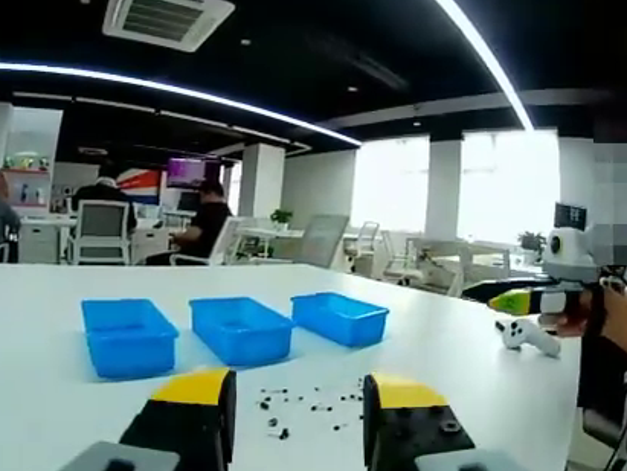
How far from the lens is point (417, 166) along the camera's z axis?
14.650ft

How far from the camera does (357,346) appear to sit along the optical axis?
1.771 feet

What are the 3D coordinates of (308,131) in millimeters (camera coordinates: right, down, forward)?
(-58, -1601, 4822)

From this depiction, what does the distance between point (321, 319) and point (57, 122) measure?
3.975m

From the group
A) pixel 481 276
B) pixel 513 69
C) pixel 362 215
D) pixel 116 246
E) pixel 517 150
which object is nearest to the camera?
pixel 481 276

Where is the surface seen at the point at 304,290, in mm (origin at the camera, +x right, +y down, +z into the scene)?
(-26, 166, 964)

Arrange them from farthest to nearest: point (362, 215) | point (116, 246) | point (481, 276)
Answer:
point (362, 215)
point (116, 246)
point (481, 276)

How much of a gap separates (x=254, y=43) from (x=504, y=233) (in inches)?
142.32

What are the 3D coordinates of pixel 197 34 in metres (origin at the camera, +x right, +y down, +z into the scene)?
(-0.923, -1.646, 2.138)

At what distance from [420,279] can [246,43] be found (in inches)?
129.57

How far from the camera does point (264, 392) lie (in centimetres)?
35.7

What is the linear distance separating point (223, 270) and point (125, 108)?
167.99 inches

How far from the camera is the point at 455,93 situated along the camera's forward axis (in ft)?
11.099

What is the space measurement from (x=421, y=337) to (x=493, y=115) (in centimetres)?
403.5

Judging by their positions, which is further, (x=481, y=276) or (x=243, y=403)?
(x=481, y=276)

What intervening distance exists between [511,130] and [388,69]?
1.883 meters

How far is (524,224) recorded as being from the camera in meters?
3.429

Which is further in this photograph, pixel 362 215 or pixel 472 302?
pixel 362 215

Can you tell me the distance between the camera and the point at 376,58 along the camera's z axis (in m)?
2.832

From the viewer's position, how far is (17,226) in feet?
6.182

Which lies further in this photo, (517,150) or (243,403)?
(517,150)

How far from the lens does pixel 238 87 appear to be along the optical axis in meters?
3.590

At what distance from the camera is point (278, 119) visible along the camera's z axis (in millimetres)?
4552
